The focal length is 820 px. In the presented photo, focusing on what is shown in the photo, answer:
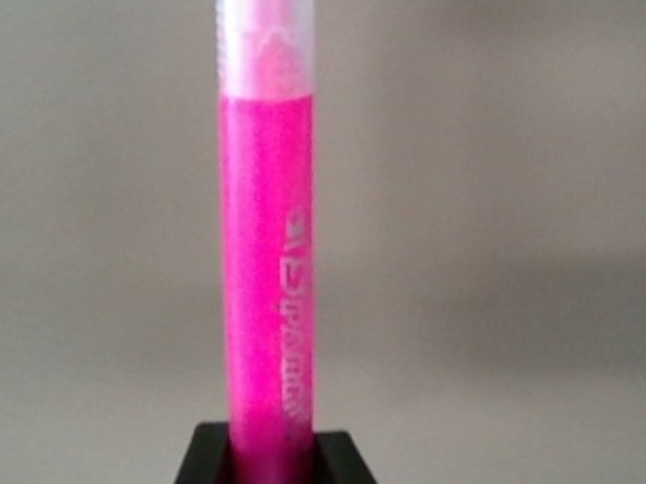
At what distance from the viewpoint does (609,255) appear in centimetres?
20.8

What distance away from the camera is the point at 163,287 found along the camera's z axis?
0.238 metres

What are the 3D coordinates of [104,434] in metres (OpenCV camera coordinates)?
(-0.071, 0.062, 0.271)

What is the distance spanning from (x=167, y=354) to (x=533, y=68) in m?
0.137

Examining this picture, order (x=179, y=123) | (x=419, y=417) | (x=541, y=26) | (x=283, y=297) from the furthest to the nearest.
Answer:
1. (x=419, y=417)
2. (x=179, y=123)
3. (x=541, y=26)
4. (x=283, y=297)

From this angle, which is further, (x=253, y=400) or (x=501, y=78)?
(x=501, y=78)

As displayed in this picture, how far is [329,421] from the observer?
9.88 inches

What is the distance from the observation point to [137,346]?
9.87 inches

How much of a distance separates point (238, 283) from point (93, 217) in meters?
0.112

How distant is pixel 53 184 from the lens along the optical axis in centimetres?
22.8

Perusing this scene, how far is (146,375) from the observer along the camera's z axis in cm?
25.6

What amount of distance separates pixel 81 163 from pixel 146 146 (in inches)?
0.81

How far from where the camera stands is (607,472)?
24.2 cm

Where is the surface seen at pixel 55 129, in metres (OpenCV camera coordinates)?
(-0.072, -0.031, 0.220)

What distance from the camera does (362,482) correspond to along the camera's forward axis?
0.137 metres

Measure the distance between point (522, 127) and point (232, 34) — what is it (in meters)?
0.099

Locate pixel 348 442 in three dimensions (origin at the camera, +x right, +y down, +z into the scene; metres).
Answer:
(0.005, 0.037, 0.153)

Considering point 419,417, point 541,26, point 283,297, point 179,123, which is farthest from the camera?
point 419,417

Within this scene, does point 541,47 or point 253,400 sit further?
point 541,47

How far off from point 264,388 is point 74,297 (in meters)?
0.127

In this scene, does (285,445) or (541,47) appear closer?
(285,445)

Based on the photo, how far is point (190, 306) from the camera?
0.787ft

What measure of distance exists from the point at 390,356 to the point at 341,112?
0.074m
